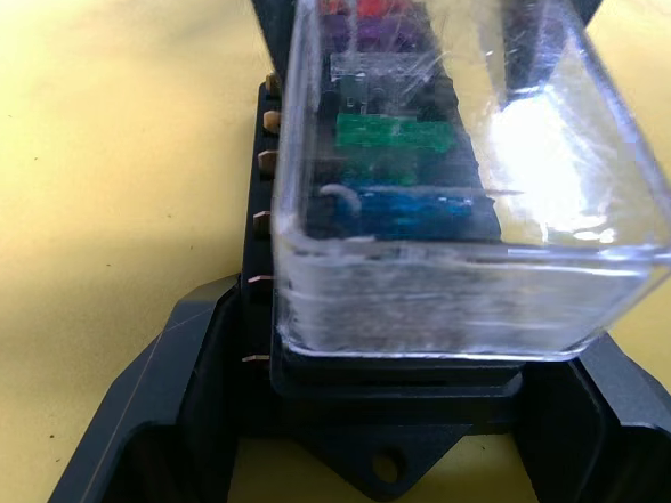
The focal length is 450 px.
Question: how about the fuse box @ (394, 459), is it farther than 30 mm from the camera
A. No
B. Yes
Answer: B

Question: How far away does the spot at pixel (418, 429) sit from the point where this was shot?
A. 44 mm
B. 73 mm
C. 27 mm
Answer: B

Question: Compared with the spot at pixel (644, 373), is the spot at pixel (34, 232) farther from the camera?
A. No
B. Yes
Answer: B

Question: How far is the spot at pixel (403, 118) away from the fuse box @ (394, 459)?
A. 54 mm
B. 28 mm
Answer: A

